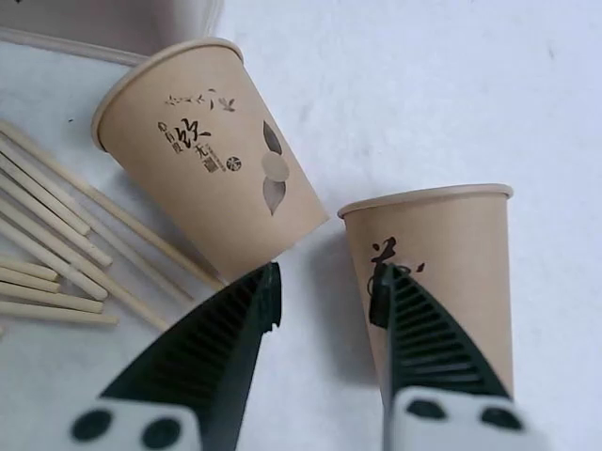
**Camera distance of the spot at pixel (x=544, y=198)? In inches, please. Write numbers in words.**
nine inches

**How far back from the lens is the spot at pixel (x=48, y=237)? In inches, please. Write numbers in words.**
eight inches

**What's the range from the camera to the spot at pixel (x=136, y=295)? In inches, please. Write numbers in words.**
eight inches

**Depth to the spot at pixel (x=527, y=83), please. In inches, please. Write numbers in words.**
ten inches

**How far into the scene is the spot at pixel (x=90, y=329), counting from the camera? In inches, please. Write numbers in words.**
eight inches

